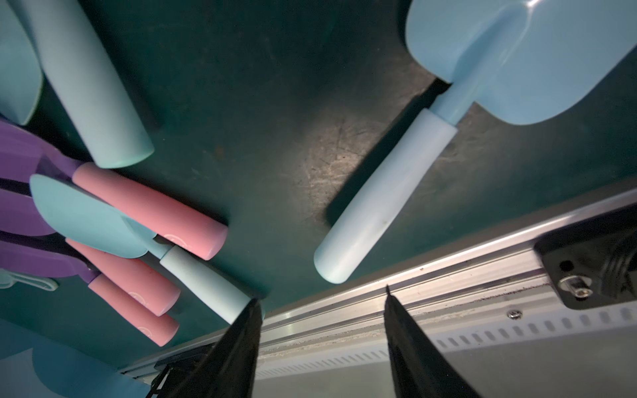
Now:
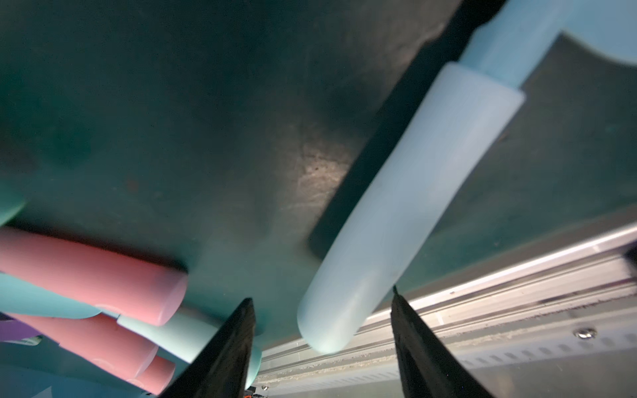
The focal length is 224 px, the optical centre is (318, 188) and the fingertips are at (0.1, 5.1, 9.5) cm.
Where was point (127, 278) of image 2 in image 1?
[191, 219]
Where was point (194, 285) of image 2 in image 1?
[227, 239]
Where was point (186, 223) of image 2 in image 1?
[241, 184]
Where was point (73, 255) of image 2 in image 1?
[157, 197]
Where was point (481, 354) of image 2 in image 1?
[442, 334]
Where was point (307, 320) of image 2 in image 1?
[321, 259]
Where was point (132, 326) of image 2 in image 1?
[171, 267]
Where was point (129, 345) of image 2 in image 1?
[160, 286]
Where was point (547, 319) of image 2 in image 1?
[489, 301]
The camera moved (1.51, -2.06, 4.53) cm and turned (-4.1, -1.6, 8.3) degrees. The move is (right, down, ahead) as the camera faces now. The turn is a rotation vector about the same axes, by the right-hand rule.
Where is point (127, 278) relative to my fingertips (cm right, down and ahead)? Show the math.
In image 1: (191, 219)
Lens distortion: small
Without the rotation = (191, 219) rotated by (4.1, 1.6, -8.3) degrees = (205, 220)
Disparity in x = 205 - 127 = 78 px
Pixels from centre = 205 - 318 = -113 px
Depth = (focal length * move right - pixels from centre * move ahead) / disparity = (224 * 1.51 - (-113) * 4.53) / 78 = (338.24 - (-511.89)) / 78 = 850.13 / 78 = 10.9 cm
Right of the camera ~ -9.3 cm
Down from the camera ~ 4.1 cm
From the fingertips = (right, down, depth) - fingertips = (-9.3, 4.1, 10.9) - (0.1, 5.1, 9.5) = (-9.4, -1.0, 1.4) cm
Is that point where the fingertips would close? no
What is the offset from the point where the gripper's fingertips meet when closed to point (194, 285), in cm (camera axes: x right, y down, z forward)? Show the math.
In image 1: (227, 239)
Lens distortion: small
Without the rotation = (227, 239) rotated by (4.1, 1.6, -8.3) degrees = (242, 234)
Disparity in y = 234 - 285 = -51 px
Pixels from centre = 234 - 188 = 46 px
Depth = (focal length * move down - pixels from centre * move ahead) / disparity = (224 * (-2.06) - 46 * 4.53) / (-51) = (-461.44 - 208.38) / (-51) = -669.82 / (-51) = 13.1 cm
Right of the camera ~ -7.3 cm
Down from the camera ~ 5.3 cm
From the fingertips = (right, down, depth) - fingertips = (-7.3, 5.3, 13.1) - (0.1, 5.1, 9.5) = (-7.4, 0.2, 3.6) cm
Is that point where the fingertips would close? no
